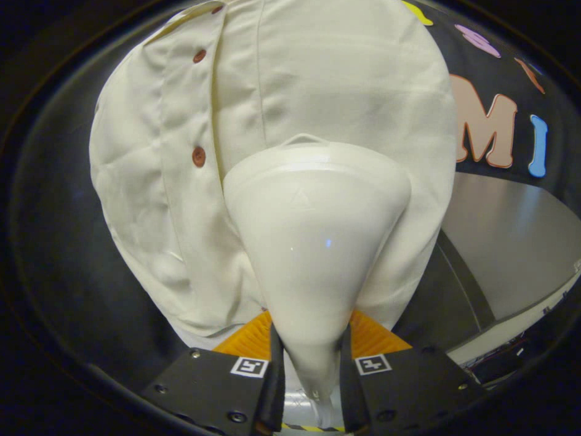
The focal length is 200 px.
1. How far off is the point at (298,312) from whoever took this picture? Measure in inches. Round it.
4 in.
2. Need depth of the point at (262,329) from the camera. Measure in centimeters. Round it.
10 cm.
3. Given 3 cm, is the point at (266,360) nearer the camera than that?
No.
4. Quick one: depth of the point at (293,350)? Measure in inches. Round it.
4 in.
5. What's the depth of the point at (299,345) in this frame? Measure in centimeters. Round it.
9 cm.
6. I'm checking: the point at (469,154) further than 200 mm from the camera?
Yes.
